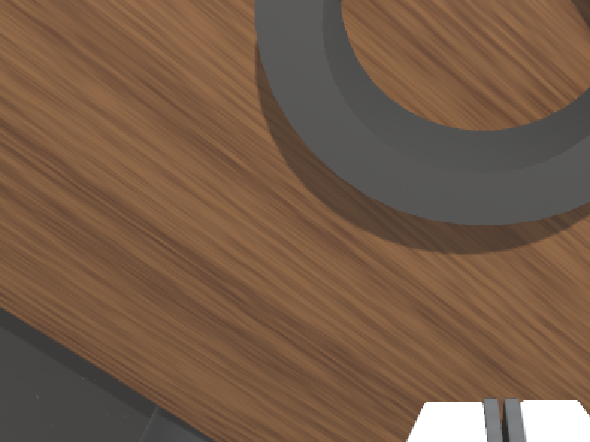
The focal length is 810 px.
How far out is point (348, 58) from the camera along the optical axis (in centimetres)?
21.8

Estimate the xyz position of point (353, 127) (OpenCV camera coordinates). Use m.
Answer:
(0.015, -0.024, 0.210)

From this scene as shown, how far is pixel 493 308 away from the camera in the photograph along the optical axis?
26.4 cm

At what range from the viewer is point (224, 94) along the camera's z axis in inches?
9.50

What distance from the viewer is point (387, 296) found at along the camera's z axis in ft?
0.889

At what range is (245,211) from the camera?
264mm

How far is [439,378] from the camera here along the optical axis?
287 mm

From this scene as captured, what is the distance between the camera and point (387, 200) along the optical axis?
0.723 feet

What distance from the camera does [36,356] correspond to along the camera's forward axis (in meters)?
0.676

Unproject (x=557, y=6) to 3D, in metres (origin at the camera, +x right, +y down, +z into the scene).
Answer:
(0.068, -0.056, 0.203)

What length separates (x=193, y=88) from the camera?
243mm
